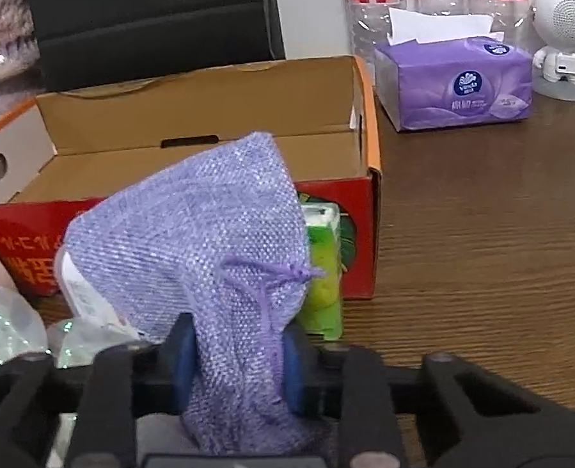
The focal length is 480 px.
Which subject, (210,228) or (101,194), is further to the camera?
(101,194)

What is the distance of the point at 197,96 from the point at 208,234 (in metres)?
0.308

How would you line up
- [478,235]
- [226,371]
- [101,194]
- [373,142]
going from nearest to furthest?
[226,371]
[373,142]
[478,235]
[101,194]

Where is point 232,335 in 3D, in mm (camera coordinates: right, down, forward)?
(-15, 28, 128)

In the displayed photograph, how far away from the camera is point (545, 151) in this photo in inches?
14.28

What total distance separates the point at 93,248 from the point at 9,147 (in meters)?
0.319

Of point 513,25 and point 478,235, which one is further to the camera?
point 513,25

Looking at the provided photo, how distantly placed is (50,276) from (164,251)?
154 millimetres

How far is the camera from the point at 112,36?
0.430m

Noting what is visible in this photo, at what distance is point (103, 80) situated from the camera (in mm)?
457

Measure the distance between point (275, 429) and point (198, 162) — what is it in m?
0.096

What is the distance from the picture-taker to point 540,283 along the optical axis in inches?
9.28

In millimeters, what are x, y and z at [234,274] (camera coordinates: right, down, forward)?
(-16, 12, 139)

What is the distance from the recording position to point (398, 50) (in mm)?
406

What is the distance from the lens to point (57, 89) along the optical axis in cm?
46.7

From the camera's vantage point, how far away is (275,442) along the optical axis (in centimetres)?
11.9

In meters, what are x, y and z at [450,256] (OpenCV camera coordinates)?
(0.095, 0.013, 0.265)

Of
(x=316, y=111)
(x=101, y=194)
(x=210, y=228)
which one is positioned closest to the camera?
(x=210, y=228)

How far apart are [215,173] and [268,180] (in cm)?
1.9

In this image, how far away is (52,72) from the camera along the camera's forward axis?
17.94 inches

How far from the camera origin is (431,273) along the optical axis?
257mm

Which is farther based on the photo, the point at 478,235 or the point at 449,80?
the point at 449,80

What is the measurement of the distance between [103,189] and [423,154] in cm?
27.4
